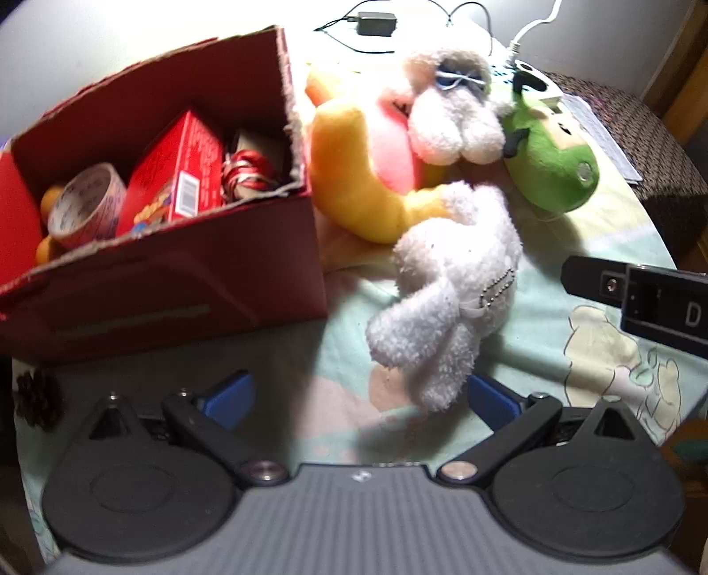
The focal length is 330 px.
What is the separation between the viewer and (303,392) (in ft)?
0.67

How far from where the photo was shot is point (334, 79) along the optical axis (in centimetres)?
19.3

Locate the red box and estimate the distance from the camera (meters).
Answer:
[177, 274], 0.132 meters

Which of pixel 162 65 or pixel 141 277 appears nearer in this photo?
pixel 141 277

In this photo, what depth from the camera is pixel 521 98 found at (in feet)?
0.68

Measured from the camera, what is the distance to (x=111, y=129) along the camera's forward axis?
199 millimetres

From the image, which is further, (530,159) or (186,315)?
(530,159)

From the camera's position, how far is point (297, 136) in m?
0.12

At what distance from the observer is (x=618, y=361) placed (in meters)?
0.22

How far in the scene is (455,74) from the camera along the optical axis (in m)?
0.19

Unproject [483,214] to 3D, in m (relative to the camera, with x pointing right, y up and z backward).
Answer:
(0.074, 0.050, -0.192)

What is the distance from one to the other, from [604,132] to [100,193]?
917 millimetres

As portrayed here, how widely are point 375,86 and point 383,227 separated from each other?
0.11 m

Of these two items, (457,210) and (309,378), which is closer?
(457,210)

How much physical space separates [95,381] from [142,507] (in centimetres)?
23.3

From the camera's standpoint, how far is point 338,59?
1.227 ft

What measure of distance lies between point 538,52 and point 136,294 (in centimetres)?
98.3

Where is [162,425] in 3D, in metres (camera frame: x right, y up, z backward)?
(-0.061, -0.040, -0.081)
